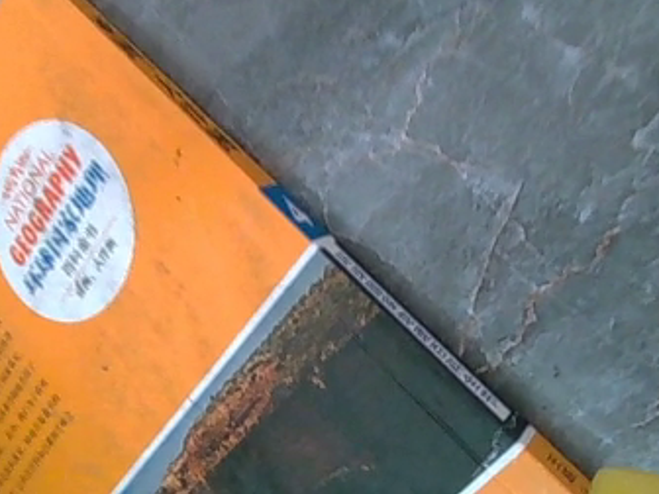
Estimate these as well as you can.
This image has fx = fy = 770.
I need to know which is nearer the camera, the point at (x=59, y=351) or the point at (x=561, y=279). Tell me briefly.

Should be the point at (x=561, y=279).

Along the viewing direction, how far away is the point at (x=355, y=179) (millimetres)? Tell me briefly.

I'd estimate 157 mm.

From where this photo was taken, how far away is the point at (x=514, y=189) (millimetres)? Tell me briefly.

It's 144 mm away.

At what distance from the camera does the point at (x=550, y=93) appear (millimetres)? Tell me briefly.

I'd estimate 139 mm.

Camera distance of the point at (x=524, y=485) (millimetres)? Tell me briefly.

143 mm, roughly.

